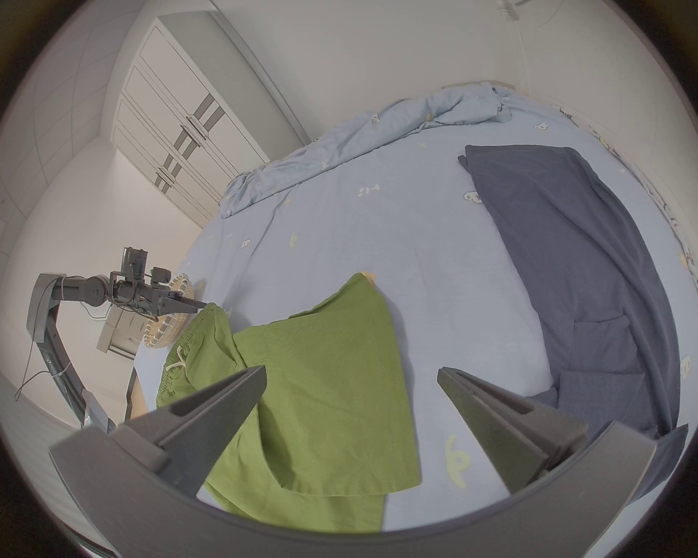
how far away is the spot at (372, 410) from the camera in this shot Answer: 6.5 in
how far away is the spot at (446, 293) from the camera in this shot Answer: 8.0 in
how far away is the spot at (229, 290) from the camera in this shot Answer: 16.7 in
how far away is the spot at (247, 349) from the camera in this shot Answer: 9.6 in
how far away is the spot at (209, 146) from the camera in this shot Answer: 40.3 in
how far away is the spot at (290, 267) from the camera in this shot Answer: 14.1 in
